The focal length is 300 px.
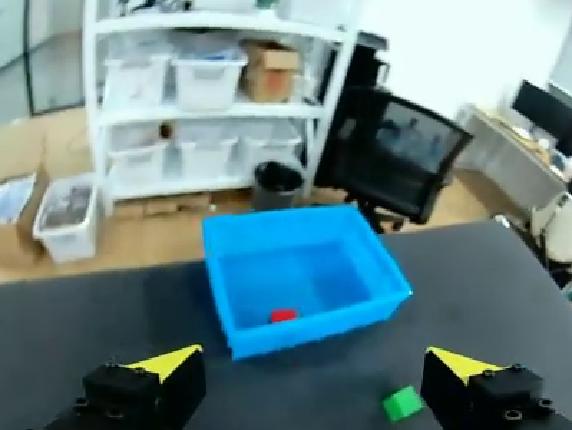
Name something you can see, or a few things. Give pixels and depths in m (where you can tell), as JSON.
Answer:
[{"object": "red cube", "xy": [283, 314]}, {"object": "box", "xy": [301, 281], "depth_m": 0.414}]

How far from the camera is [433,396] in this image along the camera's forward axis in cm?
8.3

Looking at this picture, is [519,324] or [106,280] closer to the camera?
[106,280]

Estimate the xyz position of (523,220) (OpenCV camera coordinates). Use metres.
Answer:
(2.304, -0.003, 2.285)

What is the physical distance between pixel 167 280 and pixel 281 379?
19.7 cm

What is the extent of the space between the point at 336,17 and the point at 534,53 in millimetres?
2494

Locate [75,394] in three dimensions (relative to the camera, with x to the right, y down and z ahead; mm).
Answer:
(-237, 185, 225)

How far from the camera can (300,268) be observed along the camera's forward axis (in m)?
0.431

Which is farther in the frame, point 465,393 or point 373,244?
point 373,244

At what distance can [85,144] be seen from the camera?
192.4cm

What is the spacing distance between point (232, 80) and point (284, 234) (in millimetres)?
947

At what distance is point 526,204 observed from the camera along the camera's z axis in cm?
232.2

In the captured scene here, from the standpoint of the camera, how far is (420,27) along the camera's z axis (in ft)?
5.631

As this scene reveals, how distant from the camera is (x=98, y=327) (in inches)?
11.70

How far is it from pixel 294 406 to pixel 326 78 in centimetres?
174.1

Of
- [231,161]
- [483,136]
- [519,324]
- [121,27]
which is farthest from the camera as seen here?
[483,136]

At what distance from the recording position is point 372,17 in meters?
1.618

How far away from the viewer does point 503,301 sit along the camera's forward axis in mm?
447
